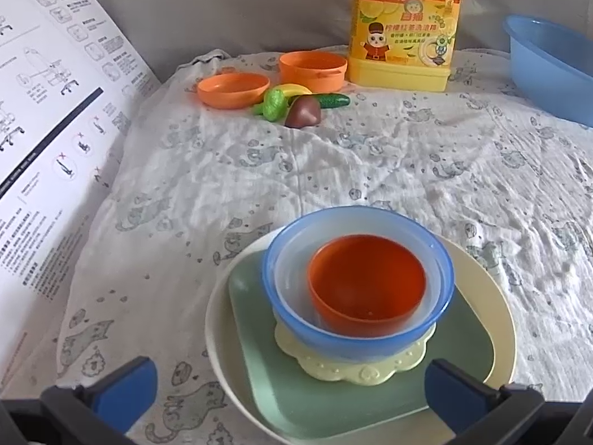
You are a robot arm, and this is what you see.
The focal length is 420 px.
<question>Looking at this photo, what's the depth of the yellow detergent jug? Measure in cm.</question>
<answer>47.6 centimetres</answer>
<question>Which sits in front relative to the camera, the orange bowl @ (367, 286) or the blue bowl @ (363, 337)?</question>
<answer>the blue bowl</answer>
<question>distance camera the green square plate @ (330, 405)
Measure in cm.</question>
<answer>21.3 centimetres</answer>
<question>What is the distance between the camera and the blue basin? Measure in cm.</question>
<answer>43.5 centimetres</answer>
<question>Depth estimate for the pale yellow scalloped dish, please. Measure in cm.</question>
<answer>22.0 centimetres</answer>
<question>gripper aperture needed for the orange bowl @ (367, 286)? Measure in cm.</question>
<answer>6.6 centimetres</answer>
